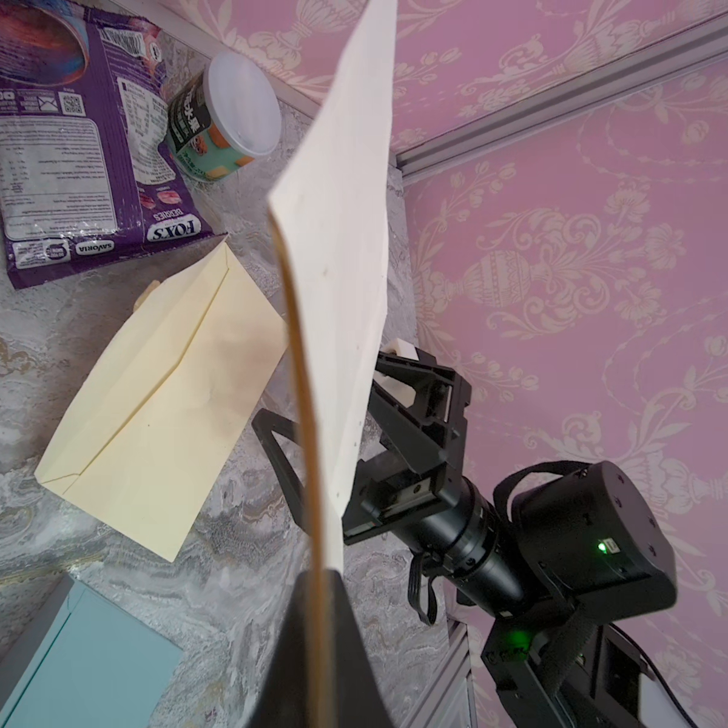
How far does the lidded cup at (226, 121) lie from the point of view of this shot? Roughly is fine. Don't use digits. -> Twenty-nine centimetres
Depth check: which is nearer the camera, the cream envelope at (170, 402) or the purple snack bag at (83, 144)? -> The purple snack bag
